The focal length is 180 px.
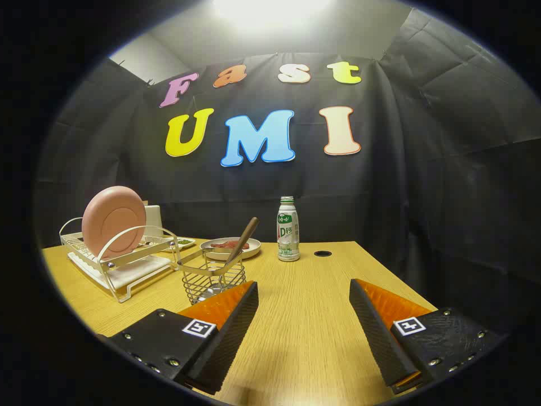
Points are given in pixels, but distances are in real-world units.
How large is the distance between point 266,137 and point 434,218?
0.808 metres

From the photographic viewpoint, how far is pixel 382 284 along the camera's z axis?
274 mm

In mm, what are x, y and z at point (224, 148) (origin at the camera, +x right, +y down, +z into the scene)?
(-233, -297, 840)

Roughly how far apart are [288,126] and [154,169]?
78.5cm

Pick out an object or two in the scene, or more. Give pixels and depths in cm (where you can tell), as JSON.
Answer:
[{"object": "dish rack", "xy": [120, 256]}, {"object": "shallow dish", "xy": [231, 248]}, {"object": "wire basket", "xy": [214, 280]}, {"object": "wooden table", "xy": [306, 338], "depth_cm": 16.3}, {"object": "upright bottle", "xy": [288, 229], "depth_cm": 47.7}, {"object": "pink plate", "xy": [113, 221]}]

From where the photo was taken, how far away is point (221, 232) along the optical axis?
0.812 meters

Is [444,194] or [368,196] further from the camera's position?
[368,196]

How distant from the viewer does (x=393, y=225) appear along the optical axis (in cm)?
66.4

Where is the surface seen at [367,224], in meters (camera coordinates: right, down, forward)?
(0.399, 0.103, 0.689)

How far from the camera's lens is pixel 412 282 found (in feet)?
1.783

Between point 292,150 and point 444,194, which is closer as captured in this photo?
point 444,194

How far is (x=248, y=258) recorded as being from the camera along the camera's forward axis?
528 mm

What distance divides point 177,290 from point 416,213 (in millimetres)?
852

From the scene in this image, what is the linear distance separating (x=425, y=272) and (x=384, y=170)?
1.779 ft

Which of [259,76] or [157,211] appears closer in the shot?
[157,211]

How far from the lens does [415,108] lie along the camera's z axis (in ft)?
1.793

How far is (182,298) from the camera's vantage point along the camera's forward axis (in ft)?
0.864

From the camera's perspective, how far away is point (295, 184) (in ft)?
2.495
